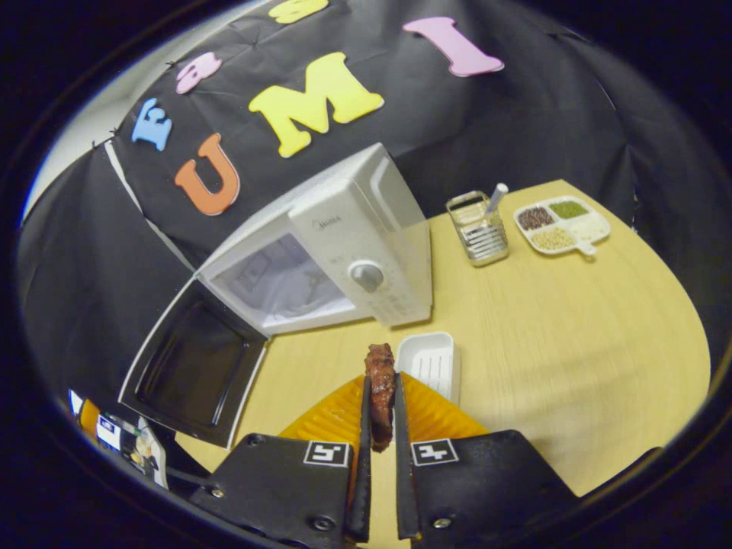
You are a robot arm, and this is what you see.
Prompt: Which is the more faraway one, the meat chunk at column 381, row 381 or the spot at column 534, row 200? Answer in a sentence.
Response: The spot at column 534, row 200 is further.

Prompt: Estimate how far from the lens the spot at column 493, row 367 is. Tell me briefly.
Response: 23.6 centimeters.

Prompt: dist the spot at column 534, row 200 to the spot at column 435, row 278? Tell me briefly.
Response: approx 31.6 centimeters

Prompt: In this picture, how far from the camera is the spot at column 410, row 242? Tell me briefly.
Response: Approximately 34.0 centimeters.

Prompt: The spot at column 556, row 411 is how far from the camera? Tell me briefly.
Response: 14.8 centimeters from the camera.

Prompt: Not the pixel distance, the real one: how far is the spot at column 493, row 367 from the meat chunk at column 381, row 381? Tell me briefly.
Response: Looks like 18.5 centimeters.

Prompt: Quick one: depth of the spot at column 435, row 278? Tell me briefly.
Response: Looks like 40.9 centimeters.

